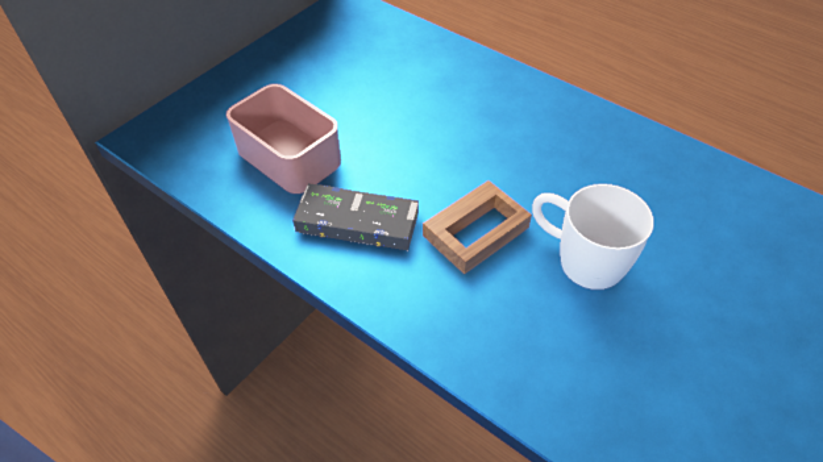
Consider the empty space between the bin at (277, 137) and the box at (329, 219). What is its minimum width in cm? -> 1.0 cm.
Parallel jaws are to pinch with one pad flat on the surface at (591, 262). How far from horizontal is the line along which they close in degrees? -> 3 deg.
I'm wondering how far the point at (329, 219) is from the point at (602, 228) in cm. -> 32.1 cm.
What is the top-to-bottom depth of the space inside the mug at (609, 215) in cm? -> 7.9 cm.
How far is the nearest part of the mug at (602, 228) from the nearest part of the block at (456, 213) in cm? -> 0.9 cm.
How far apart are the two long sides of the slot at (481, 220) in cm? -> 3.7 cm.
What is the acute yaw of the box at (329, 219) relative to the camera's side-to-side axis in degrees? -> 12 deg.
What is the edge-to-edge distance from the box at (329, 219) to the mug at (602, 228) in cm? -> 13.6 cm.
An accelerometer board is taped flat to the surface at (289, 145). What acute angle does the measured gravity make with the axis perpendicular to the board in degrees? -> 0 deg.
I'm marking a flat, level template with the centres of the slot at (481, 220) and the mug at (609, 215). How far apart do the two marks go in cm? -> 13.6 cm.
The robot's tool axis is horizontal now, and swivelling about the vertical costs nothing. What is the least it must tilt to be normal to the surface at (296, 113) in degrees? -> 0 deg.
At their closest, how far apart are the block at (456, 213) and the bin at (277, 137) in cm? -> 15.8 cm.
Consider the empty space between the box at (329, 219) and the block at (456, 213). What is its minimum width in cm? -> 1.2 cm.
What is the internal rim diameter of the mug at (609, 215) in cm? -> 8.6 cm.
